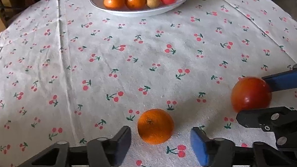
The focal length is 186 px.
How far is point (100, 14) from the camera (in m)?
0.291
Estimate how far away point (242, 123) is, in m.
0.163
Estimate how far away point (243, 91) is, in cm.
16.4
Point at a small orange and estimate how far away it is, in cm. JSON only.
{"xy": [155, 125], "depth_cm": 15.2}
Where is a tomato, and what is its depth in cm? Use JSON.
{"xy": [250, 94], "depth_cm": 15.9}
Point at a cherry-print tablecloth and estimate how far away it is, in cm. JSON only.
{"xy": [137, 50], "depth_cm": 23.8}
